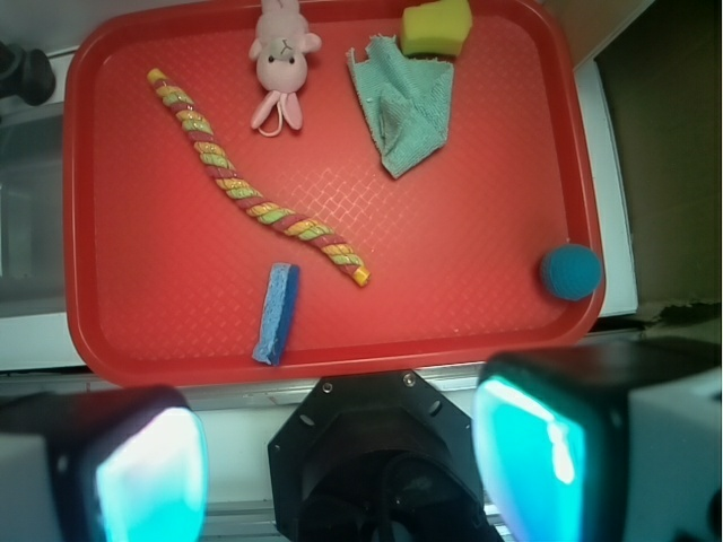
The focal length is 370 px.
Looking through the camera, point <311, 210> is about 11.7 in away.
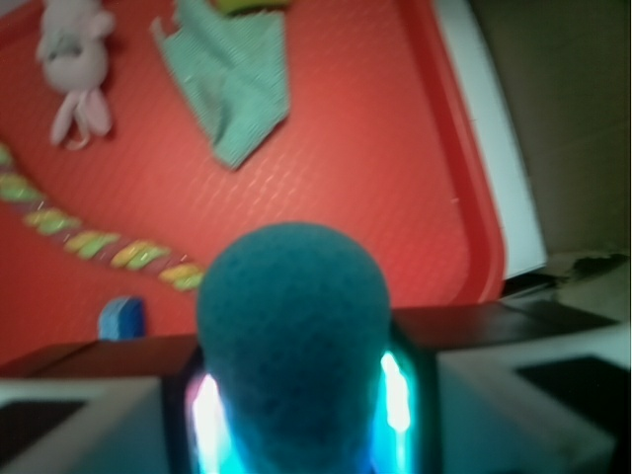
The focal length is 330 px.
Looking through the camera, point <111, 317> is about 7.4 in away.
